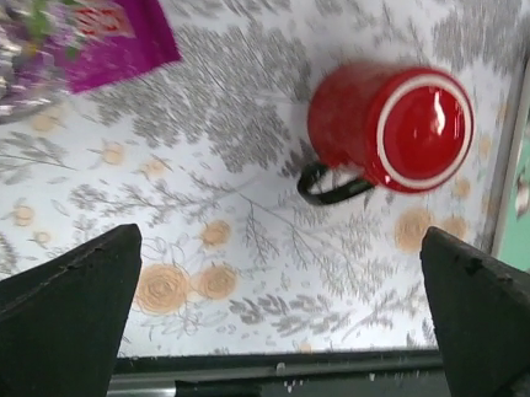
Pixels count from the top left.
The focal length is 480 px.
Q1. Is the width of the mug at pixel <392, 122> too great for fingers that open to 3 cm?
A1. yes

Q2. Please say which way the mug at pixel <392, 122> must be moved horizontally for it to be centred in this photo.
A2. left

